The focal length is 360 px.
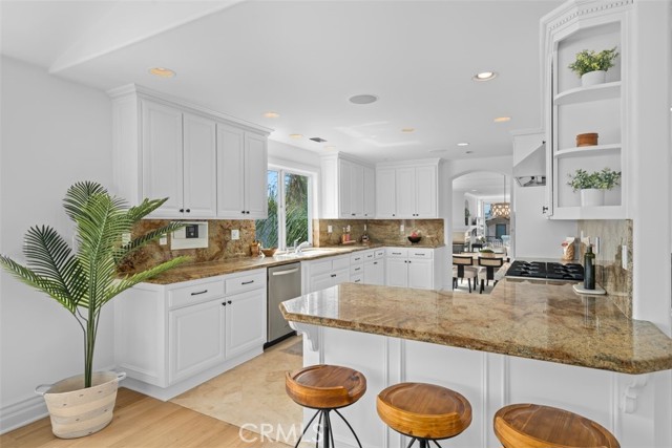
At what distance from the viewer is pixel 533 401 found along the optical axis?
1537mm

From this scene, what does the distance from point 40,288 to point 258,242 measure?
2.44 m

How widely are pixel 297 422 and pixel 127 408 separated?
1.27 metres

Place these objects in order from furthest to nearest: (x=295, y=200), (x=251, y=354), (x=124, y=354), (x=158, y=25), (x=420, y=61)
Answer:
1. (x=295, y=200)
2. (x=251, y=354)
3. (x=124, y=354)
4. (x=420, y=61)
5. (x=158, y=25)

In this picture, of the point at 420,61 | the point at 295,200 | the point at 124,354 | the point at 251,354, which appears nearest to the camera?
the point at 420,61

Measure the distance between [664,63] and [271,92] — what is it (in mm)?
2447

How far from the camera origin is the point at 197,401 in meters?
2.73

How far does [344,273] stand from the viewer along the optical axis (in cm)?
509

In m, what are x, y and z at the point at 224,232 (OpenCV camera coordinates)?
(-1.25, 0.09, 4.05)

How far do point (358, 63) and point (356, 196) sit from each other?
149 inches

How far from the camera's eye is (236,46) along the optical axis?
7.22 ft

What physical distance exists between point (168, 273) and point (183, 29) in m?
1.86

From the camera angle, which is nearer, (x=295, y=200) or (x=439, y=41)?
(x=439, y=41)

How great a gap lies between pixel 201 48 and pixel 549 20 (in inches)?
76.3

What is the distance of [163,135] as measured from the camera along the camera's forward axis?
3061 mm

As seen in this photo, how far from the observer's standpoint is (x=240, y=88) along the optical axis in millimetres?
2898

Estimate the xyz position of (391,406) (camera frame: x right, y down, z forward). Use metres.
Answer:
(0.21, 0.68, 1.35)

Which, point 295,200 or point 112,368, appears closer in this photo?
point 112,368

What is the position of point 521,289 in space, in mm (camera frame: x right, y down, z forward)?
(1232, 433, 2404)

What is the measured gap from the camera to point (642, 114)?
1467mm

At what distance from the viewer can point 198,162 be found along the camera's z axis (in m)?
3.37

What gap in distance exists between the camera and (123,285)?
241 centimetres

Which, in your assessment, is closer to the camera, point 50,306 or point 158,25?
point 158,25
